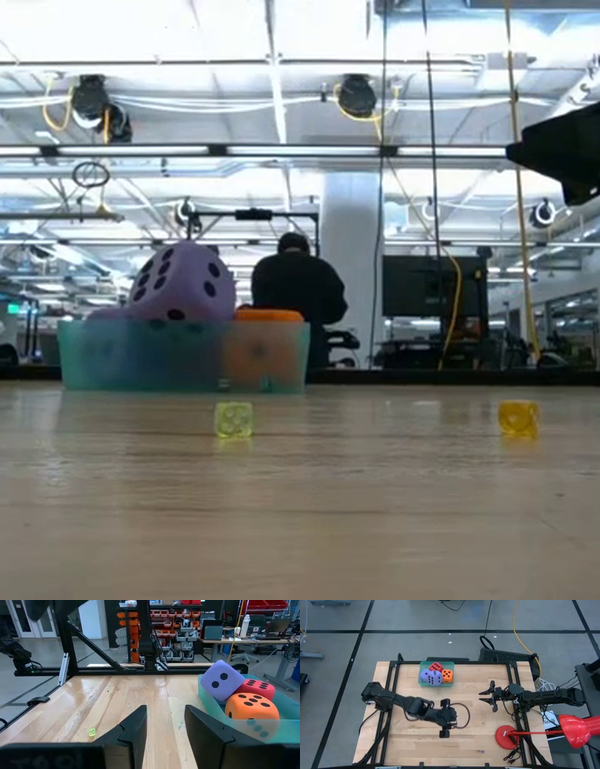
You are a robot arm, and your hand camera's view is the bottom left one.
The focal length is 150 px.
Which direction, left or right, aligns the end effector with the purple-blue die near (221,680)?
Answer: Right for the purple-blue die near (221,680).
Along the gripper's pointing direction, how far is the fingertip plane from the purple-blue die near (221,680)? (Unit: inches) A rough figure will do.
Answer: Roughly 10 inches.
